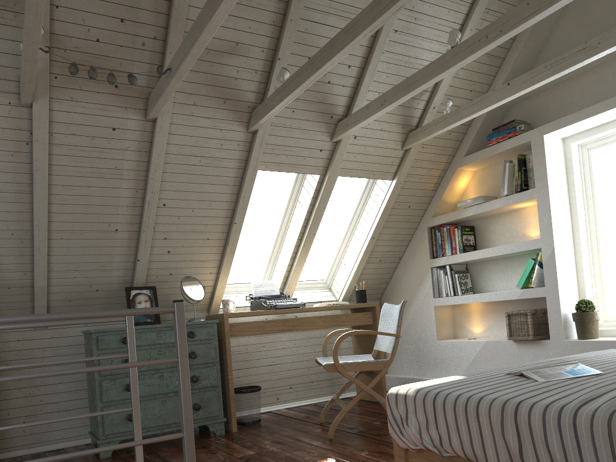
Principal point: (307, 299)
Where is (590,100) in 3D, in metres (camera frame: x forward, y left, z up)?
(3.33, -1.78, 1.25)

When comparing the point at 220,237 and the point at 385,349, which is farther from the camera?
the point at 220,237

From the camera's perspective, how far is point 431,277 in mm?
4359

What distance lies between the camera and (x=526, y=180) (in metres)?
3.57

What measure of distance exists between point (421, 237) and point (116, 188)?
2.47 m

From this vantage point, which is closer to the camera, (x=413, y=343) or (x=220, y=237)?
(x=220, y=237)

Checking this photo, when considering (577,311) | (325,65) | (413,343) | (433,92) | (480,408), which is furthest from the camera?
(413,343)

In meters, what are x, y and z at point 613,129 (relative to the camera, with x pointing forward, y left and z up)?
(3.23, -1.87, 1.04)

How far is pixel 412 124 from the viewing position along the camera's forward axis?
3684 mm

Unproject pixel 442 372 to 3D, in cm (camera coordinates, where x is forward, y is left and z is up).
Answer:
(431, -109, -59)

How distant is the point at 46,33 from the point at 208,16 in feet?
2.96

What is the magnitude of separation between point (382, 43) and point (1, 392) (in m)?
3.19

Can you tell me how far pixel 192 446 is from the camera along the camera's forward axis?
1.76 meters

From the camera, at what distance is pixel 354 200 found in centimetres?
430

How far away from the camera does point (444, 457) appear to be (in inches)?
70.6

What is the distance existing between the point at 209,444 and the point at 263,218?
1715mm

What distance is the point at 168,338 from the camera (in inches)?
132

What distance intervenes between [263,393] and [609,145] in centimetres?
301

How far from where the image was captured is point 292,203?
13.0 ft

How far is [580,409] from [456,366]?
9.51 feet

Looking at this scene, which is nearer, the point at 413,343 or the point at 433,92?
the point at 433,92

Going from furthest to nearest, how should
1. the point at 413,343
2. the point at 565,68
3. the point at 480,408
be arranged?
the point at 413,343 > the point at 565,68 > the point at 480,408

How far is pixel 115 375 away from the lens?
3.19m
